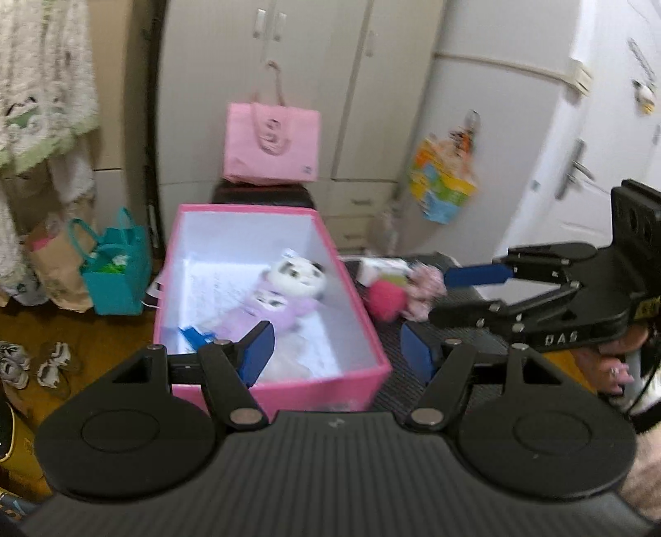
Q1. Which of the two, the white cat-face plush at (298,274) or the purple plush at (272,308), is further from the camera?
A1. white cat-face plush

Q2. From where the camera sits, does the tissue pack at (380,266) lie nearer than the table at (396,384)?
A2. no

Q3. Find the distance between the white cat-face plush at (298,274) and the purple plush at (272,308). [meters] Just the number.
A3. 0.073

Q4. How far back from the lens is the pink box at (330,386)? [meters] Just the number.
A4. 0.248

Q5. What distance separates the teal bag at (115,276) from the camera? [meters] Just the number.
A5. 0.776

